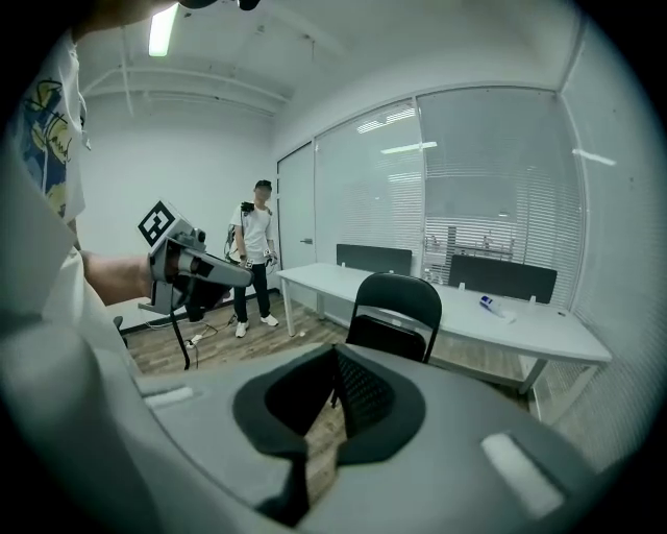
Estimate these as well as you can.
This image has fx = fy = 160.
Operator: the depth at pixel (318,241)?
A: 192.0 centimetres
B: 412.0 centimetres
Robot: A
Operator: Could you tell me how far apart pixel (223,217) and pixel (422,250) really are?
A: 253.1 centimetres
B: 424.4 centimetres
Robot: A
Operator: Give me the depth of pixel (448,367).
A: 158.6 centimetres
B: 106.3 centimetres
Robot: B
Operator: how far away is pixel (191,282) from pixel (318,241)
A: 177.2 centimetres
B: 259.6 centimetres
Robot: A
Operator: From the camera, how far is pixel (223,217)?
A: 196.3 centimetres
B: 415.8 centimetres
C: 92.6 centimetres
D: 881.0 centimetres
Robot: A
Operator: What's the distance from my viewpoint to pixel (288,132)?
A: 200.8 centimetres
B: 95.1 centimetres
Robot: A
